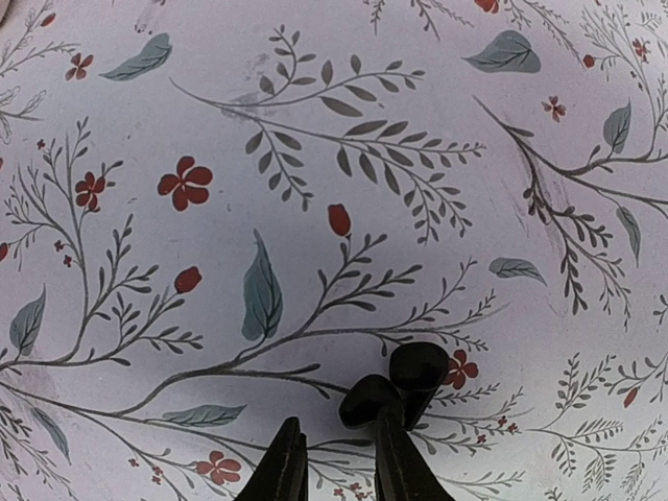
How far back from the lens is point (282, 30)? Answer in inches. 4.0 in
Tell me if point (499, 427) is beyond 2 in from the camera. yes
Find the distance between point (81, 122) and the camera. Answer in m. 0.097 m
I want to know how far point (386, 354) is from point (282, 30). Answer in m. 0.110 m
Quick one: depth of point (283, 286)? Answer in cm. 10.3 cm
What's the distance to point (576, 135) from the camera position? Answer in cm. 11.1 cm
